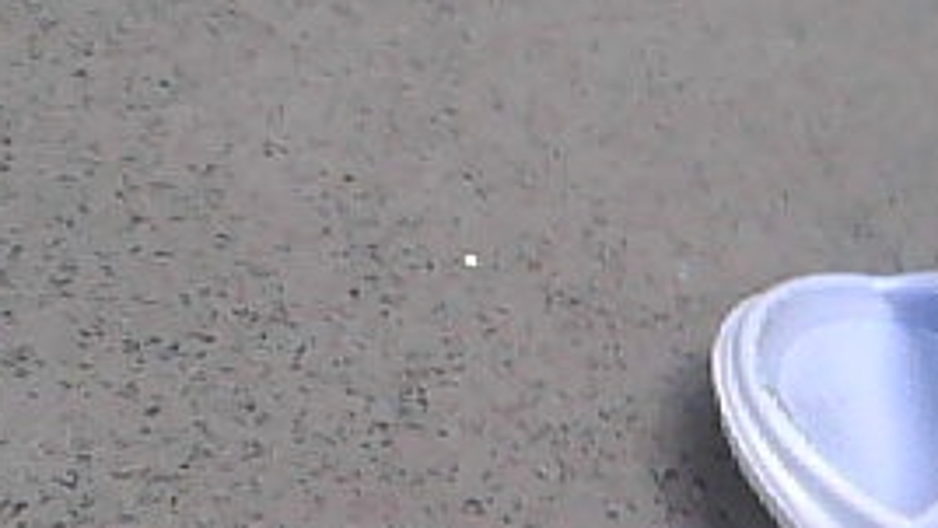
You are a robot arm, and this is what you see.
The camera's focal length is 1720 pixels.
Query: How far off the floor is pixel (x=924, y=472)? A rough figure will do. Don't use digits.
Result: Two centimetres
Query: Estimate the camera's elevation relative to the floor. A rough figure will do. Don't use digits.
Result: Twenty-two centimetres
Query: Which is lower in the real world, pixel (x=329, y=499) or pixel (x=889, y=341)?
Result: Pixel (x=329, y=499)
